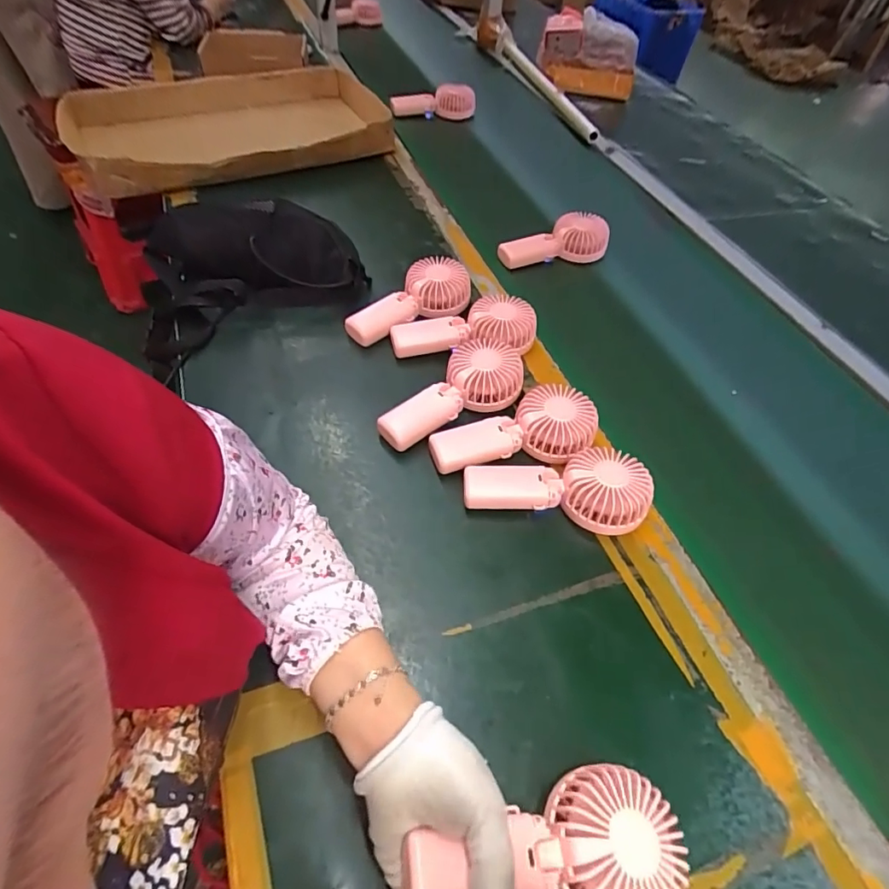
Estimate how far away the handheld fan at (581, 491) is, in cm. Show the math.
Edge pixels: (465, 467), (651, 504)
True span: about 19.0 cm
Span in pixels = sqrt((651 - 465)^2 + (504 - 467)^2) = 190 px
Focal length: about 510 px
Depth = focal length * true span / span in pixels = 510 * 19.0 / 190 = 51.0 cm
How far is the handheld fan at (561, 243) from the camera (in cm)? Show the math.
Edge pixels: (497, 247), (609, 238)
True span: about 17.9 cm
Span in pixels = sqrt((609 - 497)^2 + (247 - 238)^2) = 112 px
Depth = focal length * true span / span in pixels = 510 * 17.9 / 112 = 81.5 cm
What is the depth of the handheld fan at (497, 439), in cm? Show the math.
Edge pixels: (429, 436), (599, 420)
True span: about 18.5 cm
Span in pixels = sqrt((599 - 429)^2 + (436 - 420)^2) = 171 px
Depth = focal length * true span / span in pixels = 510 * 18.5 / 171 = 55.2 cm
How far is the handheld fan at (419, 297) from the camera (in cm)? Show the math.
Edge pixels: (344, 322), (469, 277)
True span: about 17.3 cm
Span in pixels = sqrt((469 - 344)^2 + (322 - 277)^2) = 133 px
Depth = focal length * true span / span in pixels = 510 * 17.3 / 133 = 66.3 cm
